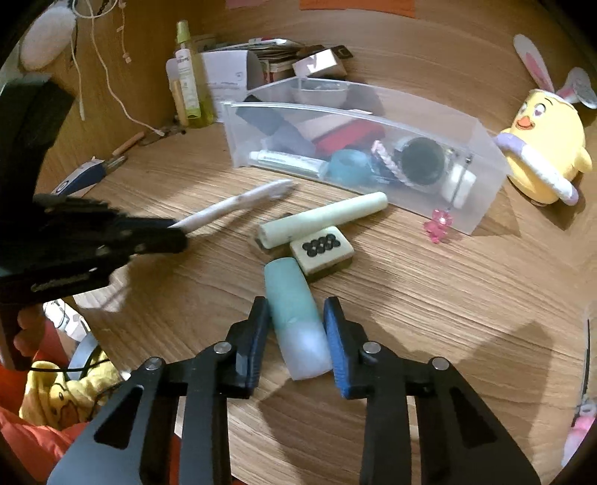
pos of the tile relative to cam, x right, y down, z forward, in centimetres (1.7, 0.0, 14.0)
